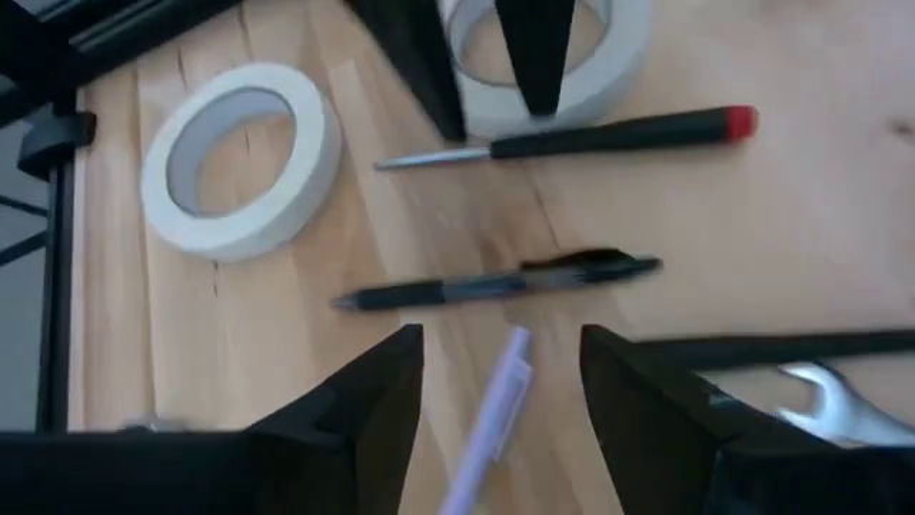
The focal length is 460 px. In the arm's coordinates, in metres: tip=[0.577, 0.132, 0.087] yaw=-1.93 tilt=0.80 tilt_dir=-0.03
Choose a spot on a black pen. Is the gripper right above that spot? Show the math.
Black pen: pixel (485, 281)
Going straight down, the gripper lands at: (552, 382)
Offset right in the image ≈ -0.024 m
Offset up in the image ≈ 0.042 m
Image right, in the arm's axes = (cos(yaw), sin(yaw)) = (cos(-1.93), sin(-1.93)) = (-0.352, -0.936)
Image up, in the arm's axes = (-sin(yaw), cos(yaw)) = (0.936, -0.352)
Move = offset right × image right + offset up × image up = -0.024 × (-0.352, -0.936) + 0.042 × (0.936, -0.352) = (0.048, 0.008) m
Target = tip + move = (0.577, 0.132) + (0.048, 0.008) = (0.625, 0.140) m
Distance to move = √(0.048² + 0.008²) = 0.049 m
Lined up (within 0.02 m)? 0.049 ≥ 0.02, so no
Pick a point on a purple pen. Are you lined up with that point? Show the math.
Purple pen: pixel (495, 394)
Going straight down, the gripper lands at: (552, 382)
Offset right in the image ≈ -0.022 m
Offset up in the image ≈ -0.005 m
Image right, in the arm's axes = (cos(yaw), sin(yaw)) = (cos(-1.93), sin(-1.93)) = (-0.352, -0.936)
Image up, in the arm's axes = (-sin(yaw), cos(yaw)) = (0.936, -0.352)
Move = offset right × image right + offset up × image up = -0.022 × (-0.352, -0.936) + (-0.005) × (0.936, -0.352) = (0.003, 0.022) m
Target = tip + move = (0.577, 0.132) + (0.003, 0.022) = (0.580, 0.154) m
Distance to move = √(0.003² + 0.022²) = 0.022 m
Lined up (within 0.02 m)? 0.022 ≥ 0.02, so no
